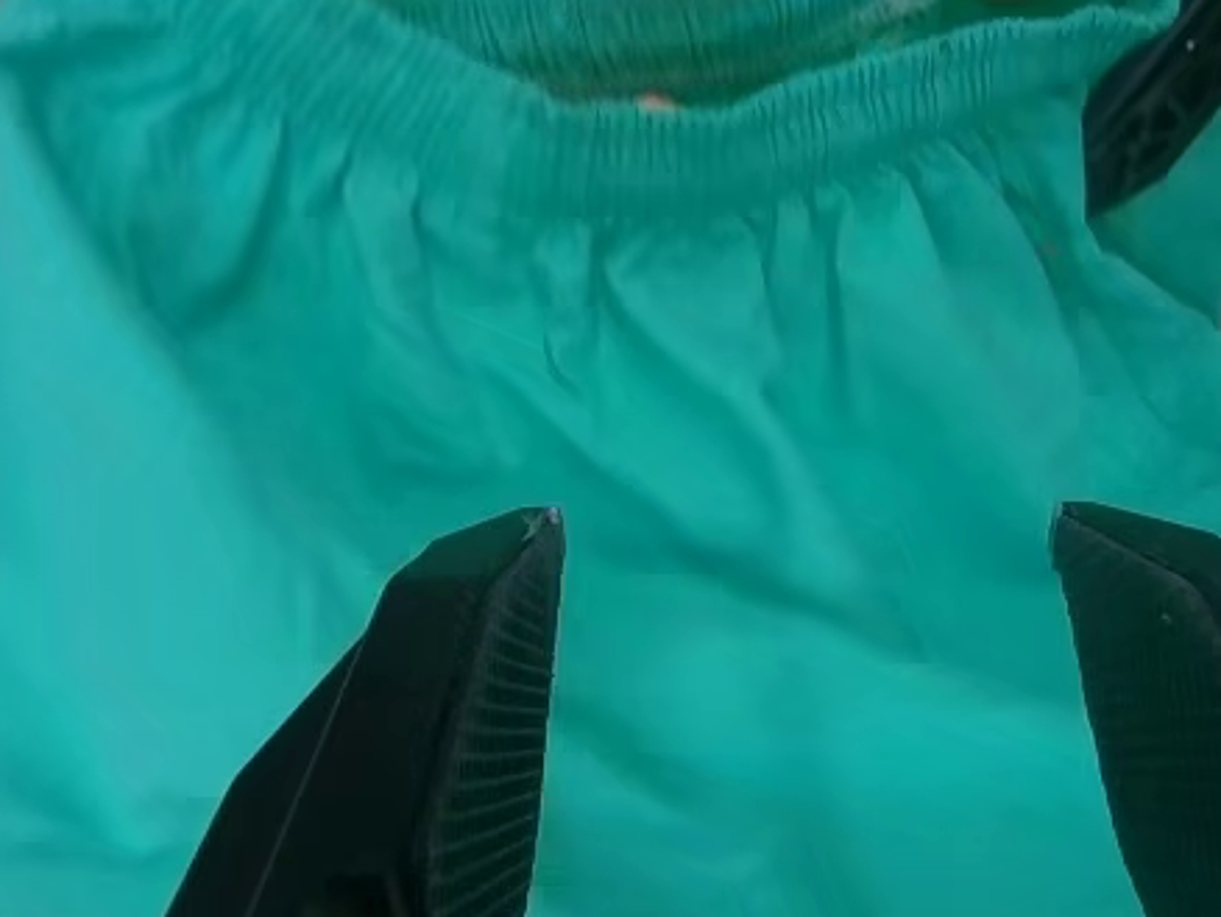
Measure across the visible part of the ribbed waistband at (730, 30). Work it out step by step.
True size ≈ 17.0 cm
Edges: (219, 52), (1175, 11)
Size in the image = √((1175 − 219)² + (52 − 11)²) = 957 px
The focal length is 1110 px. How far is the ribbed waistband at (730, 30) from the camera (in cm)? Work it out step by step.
Distance = focal length × true size ÷ size in the image = 1110 × 17.0 ÷ 957 = 19.7 cm
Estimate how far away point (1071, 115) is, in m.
0.222
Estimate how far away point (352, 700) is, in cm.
7.1
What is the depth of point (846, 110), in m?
0.203
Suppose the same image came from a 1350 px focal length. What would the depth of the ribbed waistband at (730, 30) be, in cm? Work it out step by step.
Distance = focal length × true size ÷ size in the image = 1350 × 17.0 ÷ 957 = 24.0 cm
